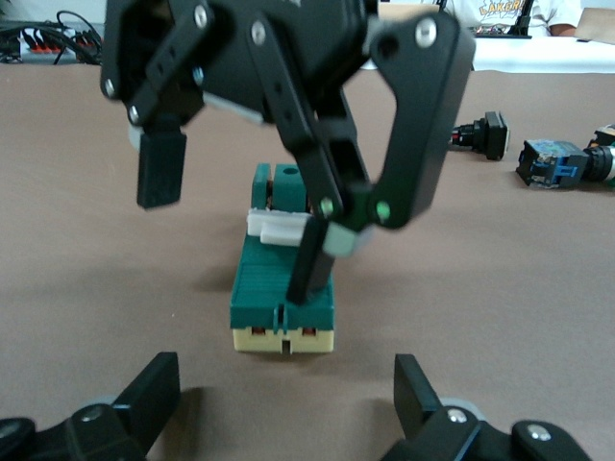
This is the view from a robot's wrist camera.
The camera sees the spot at pixel <316, 142> at a depth of 0.121 m.
From where the picture was taken, the spot at pixel <440, 353> is about 0.169 m away.
From the viewpoint of this photo, the spot at pixel <16, 161> is 0.327 m away.
Relative to the camera, the spot at pixel <377, 85> sits at a depth of 0.595 m.
